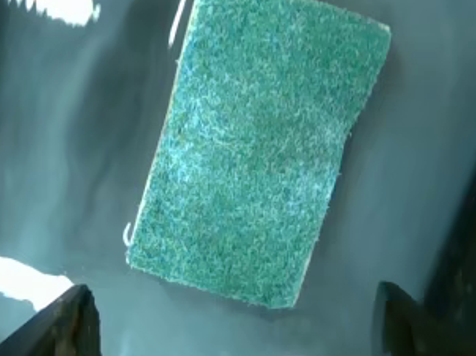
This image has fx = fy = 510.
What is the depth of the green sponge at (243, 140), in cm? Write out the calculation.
Actual size ~ 5.1 cm
Opposite edges: (166, 118), (337, 167)
Apparent size = sqrt((337 - 166)**2 + (167 - 118)**2) = 178 px
Distance from the camera = focal length * actual size / apparent size = 510 * 5.1 / 178 = 14.6 cm
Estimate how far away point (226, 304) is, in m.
0.184
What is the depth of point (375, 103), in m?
0.169
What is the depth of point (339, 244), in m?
0.179
